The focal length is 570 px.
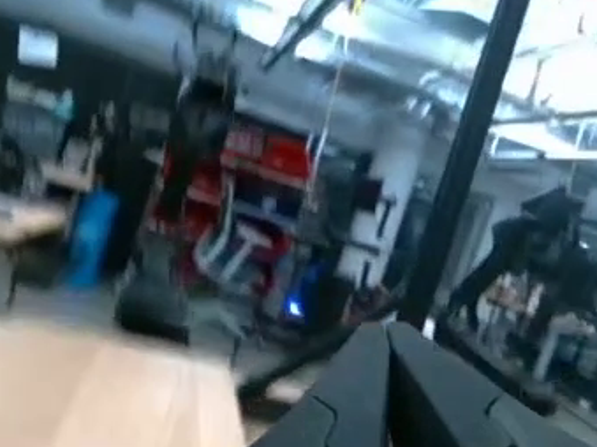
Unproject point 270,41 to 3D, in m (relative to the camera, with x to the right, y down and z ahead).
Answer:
(-0.217, -1.468, 4.724)

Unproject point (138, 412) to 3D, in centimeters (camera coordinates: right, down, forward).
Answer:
(-10.7, 12.7, 38.3)

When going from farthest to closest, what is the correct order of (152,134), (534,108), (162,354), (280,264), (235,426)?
(534,108)
(280,264)
(152,134)
(162,354)
(235,426)

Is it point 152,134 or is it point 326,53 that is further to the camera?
point 326,53

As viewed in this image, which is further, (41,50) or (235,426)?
(41,50)

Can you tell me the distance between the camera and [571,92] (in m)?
4.66

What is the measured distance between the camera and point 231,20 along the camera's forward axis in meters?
4.75

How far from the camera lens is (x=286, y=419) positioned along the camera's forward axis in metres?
0.07

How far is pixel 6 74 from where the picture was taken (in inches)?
174.42

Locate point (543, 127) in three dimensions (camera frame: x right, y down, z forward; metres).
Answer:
(2.149, -0.841, 4.902)

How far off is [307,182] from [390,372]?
4.60 m

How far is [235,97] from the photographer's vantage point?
78.4cm

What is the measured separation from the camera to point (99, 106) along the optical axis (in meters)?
4.62

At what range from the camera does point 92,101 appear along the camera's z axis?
4.60 m

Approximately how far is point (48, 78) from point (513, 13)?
4.41 metres

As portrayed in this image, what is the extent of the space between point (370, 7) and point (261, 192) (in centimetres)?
168.5

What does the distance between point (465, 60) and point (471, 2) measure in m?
0.55

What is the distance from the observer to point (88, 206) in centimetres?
385.7

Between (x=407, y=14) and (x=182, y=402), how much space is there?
4576 mm

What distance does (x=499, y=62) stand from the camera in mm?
782

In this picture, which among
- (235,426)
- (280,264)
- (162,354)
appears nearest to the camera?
(235,426)

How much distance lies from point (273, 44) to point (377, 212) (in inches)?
63.47

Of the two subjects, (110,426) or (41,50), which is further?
(41,50)
